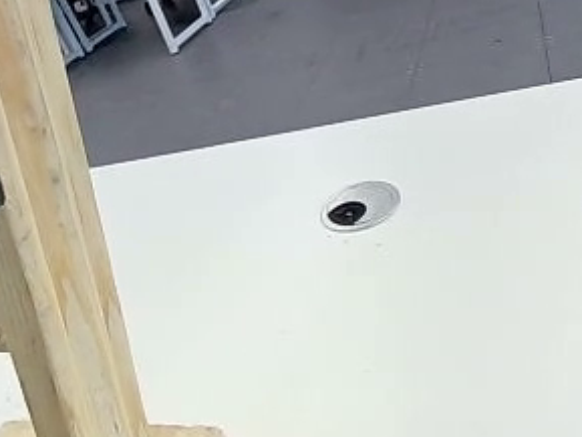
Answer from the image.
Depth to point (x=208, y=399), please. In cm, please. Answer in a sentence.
From the lens, point (x=208, y=399) is about 34 cm away.
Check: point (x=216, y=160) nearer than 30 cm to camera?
No.
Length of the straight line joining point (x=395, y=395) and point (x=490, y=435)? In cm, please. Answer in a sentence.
Measured point to point, point (x=395, y=395) and point (x=490, y=435) are 5 cm apart.
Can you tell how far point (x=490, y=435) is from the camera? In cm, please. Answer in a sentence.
In camera coordinates, point (x=490, y=435) has a depth of 26 cm.
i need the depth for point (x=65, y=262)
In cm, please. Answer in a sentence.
Along the camera's viewing axis, point (x=65, y=262) is 19 cm out.
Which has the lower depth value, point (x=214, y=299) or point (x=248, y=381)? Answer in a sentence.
Of point (x=214, y=299) and point (x=248, y=381), the one in front from the camera's view is point (x=248, y=381).
